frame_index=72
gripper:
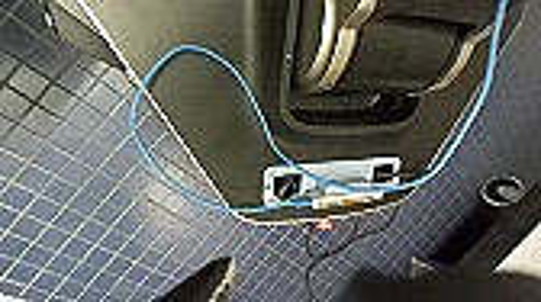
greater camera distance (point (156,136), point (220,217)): Point (220,217)
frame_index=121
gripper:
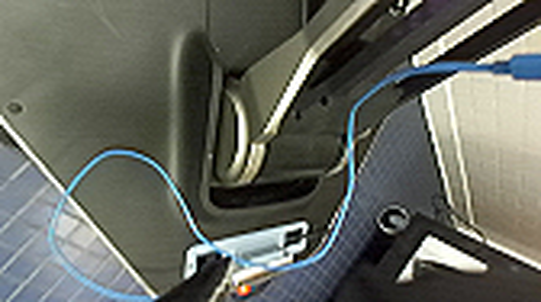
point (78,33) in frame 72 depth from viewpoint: 0.30 meters
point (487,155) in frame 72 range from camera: 1.05 meters
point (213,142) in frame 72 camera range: 0.31 meters
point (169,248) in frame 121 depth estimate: 0.36 meters
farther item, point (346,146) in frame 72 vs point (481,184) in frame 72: Point (481,184) in frame 72
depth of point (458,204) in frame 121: 1.77 meters
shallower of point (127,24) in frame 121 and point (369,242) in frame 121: Point (127,24) in frame 121
